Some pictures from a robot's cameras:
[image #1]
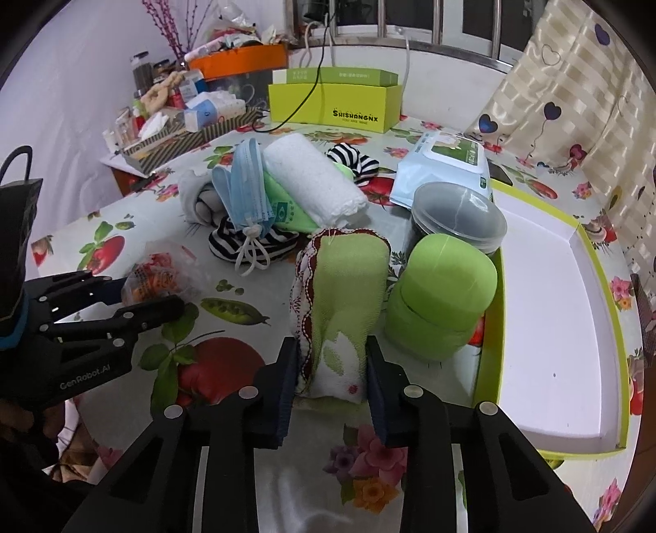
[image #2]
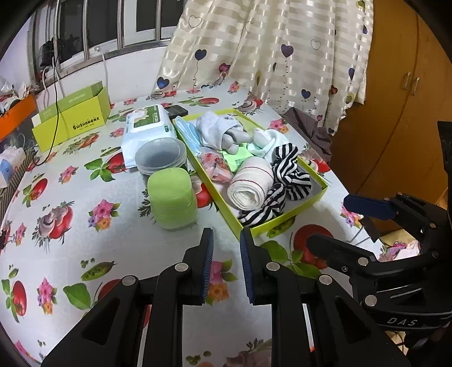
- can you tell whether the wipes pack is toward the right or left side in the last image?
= left
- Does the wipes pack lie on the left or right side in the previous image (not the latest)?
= right
